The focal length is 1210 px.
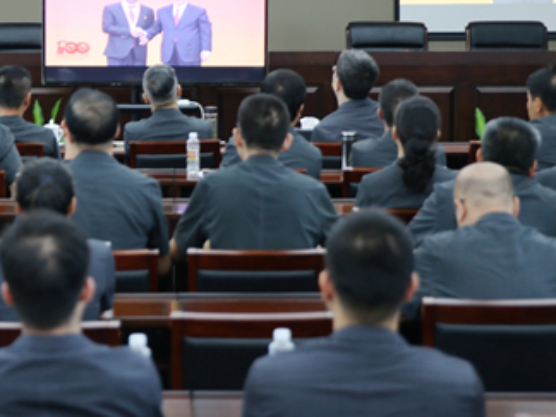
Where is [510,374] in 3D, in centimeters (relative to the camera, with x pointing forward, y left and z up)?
(314, -57, -41)

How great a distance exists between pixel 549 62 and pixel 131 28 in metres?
2.92

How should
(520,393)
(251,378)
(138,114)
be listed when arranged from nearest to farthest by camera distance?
(251,378), (520,393), (138,114)

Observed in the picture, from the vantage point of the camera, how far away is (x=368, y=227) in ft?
7.92

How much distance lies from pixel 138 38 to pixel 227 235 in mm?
4703

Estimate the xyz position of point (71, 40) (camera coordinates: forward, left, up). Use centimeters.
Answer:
(847, 146, 119)

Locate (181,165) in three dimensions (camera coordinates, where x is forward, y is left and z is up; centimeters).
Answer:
(597, 48, 21)

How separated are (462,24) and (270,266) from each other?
22.5 feet

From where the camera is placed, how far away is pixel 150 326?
3.37 metres

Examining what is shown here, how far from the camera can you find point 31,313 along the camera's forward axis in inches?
87.6

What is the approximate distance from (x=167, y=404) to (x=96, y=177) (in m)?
1.66

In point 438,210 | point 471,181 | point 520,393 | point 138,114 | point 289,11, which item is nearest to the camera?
point 520,393

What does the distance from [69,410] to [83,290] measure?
0.23 m

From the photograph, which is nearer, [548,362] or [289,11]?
[548,362]

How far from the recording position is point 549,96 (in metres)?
6.14

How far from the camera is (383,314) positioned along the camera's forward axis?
2.38 metres

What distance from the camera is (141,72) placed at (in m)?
8.58

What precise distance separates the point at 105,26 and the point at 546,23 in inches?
150

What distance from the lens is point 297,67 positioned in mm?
8634

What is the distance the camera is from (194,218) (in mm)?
4177

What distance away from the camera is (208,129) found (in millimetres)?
6297

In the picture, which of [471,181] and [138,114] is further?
[138,114]

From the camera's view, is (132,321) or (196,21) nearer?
(132,321)
